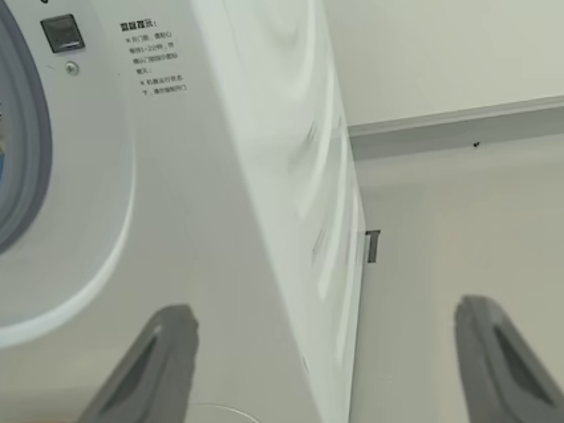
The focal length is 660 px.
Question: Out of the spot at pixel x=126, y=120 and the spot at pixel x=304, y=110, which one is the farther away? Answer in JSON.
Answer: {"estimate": "spot at pixel x=304, y=110"}

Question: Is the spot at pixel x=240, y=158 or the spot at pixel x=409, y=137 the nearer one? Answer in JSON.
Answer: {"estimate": "spot at pixel x=240, y=158"}

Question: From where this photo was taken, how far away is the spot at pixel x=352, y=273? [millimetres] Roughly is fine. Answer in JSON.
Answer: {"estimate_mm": 799}

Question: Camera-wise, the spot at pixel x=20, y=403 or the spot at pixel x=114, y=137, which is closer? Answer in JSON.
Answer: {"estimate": "spot at pixel x=114, y=137"}

